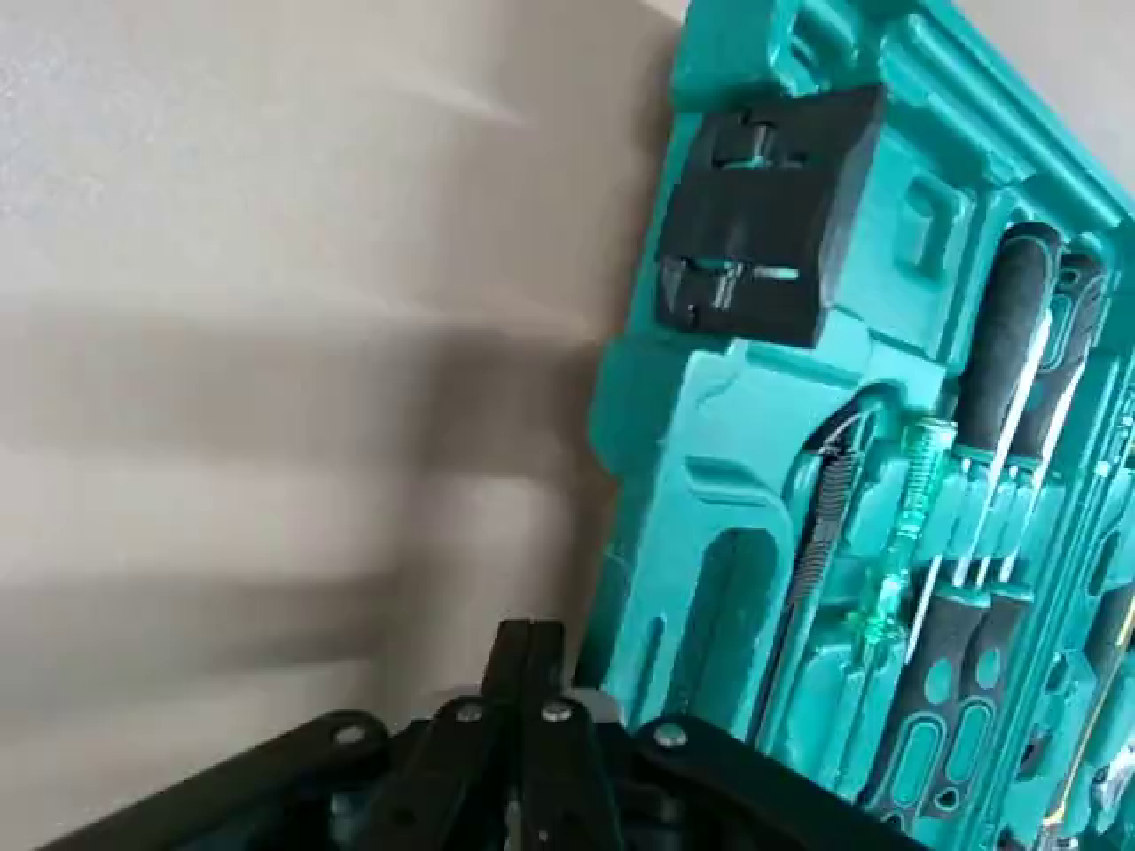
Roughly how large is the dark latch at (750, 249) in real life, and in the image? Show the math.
Real size ≈ 4.7 cm
Edge pixels: (727, 336), (793, 97)
Size in pixels = √((793 − 727)² + (336 − 97)²) = 248 px
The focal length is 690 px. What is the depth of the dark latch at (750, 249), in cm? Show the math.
Distance from the camera = focal length × real size / size in pixels = 690 × 4.7 / 248 = 13.1 cm
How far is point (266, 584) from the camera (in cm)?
16.1
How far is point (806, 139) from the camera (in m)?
0.126
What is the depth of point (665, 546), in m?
0.138
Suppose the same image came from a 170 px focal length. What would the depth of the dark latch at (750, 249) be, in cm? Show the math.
Distance from the camera = focal length × real size / size in pixels = 170 × 4.7 / 248 = 3.2 cm
